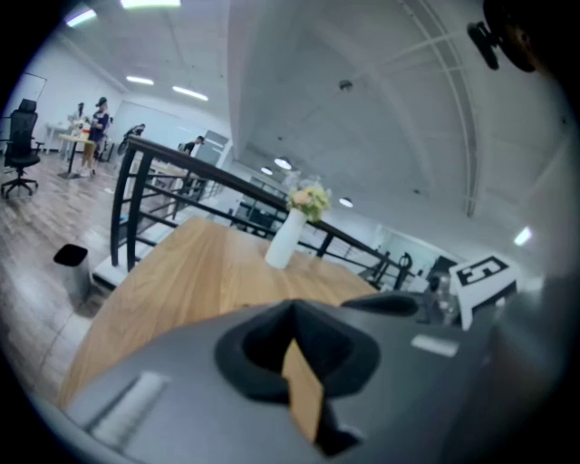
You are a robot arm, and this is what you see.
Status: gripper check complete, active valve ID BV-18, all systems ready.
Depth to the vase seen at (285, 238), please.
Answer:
Approx. 0.51 metres
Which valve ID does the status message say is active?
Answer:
The active valve ID is BV-18.
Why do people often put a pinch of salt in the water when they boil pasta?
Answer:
They add salt so that the pasta takes on some flavour as it cooks.
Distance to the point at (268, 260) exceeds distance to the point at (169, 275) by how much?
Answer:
Approx. 0.30 metres
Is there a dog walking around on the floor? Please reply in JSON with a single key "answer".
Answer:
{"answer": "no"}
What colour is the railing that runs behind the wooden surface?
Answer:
The railing is black.
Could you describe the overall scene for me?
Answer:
This is a wide, fisheye view of a bright indoor workspace with a white ceiling and several lights. A wooden surface holding flowers sits in front of a dark railing, with a grey and black device filling the foreground. A few people and some office furniture can be seen in the background on the left.
